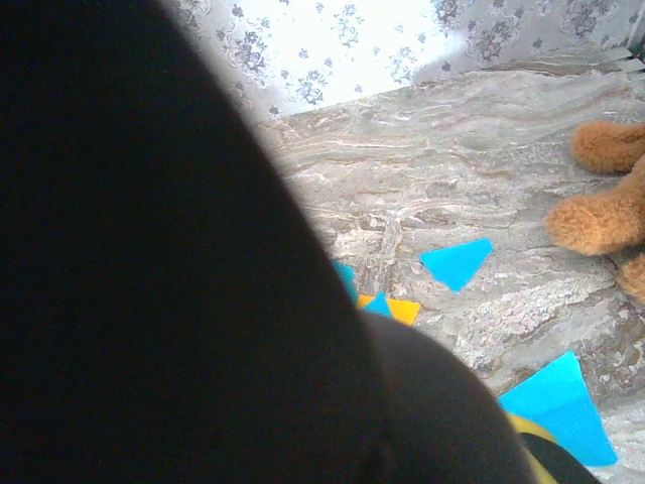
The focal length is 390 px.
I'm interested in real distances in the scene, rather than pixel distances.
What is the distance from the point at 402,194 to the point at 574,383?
0.747 feet

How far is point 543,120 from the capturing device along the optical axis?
436mm

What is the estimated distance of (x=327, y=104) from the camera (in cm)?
53.1

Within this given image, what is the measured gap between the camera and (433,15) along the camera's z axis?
1.486 ft

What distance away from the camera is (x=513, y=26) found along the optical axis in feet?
1.55

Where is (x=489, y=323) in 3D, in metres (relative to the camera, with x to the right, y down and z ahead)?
(0.135, 0.066, 0.321)

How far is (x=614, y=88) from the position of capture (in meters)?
0.44

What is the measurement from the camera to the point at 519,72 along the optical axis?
0.49 m

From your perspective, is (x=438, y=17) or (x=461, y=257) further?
(x=438, y=17)

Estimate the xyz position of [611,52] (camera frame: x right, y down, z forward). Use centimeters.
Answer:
(35.9, -23.7, 48.7)

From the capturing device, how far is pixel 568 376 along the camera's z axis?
0.28 m

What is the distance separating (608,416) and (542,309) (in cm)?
8.5

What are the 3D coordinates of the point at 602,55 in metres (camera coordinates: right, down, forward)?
(0.341, -0.229, 0.478)

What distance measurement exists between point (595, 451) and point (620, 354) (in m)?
0.07

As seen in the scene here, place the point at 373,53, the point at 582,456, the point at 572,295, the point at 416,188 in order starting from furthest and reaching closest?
the point at 373,53 > the point at 416,188 > the point at 572,295 > the point at 582,456

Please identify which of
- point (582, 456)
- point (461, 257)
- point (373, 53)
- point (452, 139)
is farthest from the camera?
point (373, 53)

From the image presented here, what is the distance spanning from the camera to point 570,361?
28.8 cm

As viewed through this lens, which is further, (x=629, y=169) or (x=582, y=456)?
(x=629, y=169)

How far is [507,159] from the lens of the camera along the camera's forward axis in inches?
16.34

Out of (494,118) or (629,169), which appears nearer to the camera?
(629,169)

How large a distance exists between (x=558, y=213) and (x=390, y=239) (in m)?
0.15

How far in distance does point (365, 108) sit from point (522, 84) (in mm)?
193

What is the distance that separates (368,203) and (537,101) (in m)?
0.24
